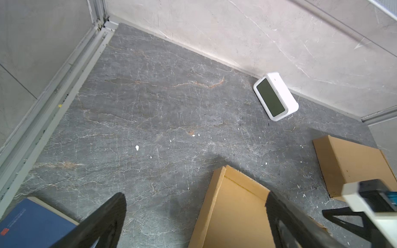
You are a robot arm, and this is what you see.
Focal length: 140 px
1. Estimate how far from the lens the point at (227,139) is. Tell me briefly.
38.8 centimeters or so.
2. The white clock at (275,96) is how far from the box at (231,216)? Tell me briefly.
32.8 centimeters or so.
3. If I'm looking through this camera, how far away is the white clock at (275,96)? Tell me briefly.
Somewhere near 43.1 centimeters.
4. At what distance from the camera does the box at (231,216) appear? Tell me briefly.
Roughly 31.8 centimeters from the viewpoint.
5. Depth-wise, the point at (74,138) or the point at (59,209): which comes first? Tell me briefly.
The point at (59,209) is closest.
